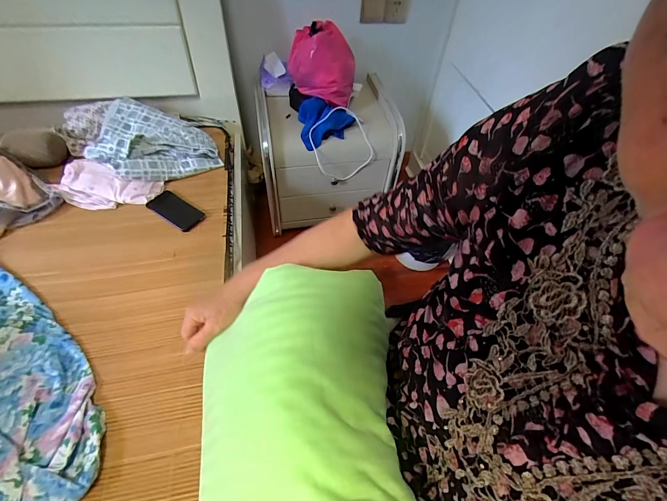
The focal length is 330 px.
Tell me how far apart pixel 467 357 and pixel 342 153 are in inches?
36.76

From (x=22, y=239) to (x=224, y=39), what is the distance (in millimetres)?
789

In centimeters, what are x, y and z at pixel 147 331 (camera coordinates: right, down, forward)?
(-38.2, 16.7, 67.1)

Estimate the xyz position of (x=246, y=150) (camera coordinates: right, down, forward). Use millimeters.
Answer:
(-347, -395, 1303)

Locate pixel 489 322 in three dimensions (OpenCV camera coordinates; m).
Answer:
(0.117, 0.054, 0.246)

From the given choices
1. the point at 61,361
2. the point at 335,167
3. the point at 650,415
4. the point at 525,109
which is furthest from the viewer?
the point at 335,167

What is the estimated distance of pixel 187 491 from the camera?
19.89 inches

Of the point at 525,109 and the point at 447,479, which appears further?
the point at 447,479

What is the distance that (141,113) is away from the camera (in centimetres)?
97.7

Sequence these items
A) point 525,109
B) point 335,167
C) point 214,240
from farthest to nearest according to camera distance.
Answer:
point 335,167 > point 214,240 > point 525,109

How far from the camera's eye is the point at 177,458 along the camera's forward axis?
20.93 inches

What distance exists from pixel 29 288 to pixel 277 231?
0.78 m

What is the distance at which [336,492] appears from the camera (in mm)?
261

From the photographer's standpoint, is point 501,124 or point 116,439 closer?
point 501,124

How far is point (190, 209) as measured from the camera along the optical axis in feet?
2.88

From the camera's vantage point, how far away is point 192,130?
977 mm

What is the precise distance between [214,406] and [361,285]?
0.732 ft

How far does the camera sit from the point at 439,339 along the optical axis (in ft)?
0.94

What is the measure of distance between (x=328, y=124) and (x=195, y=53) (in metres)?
0.48

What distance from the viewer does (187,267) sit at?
2.502ft

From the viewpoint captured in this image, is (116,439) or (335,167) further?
(335,167)

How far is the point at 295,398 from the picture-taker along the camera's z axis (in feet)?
0.99

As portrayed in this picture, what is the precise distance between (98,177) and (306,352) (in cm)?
85.5
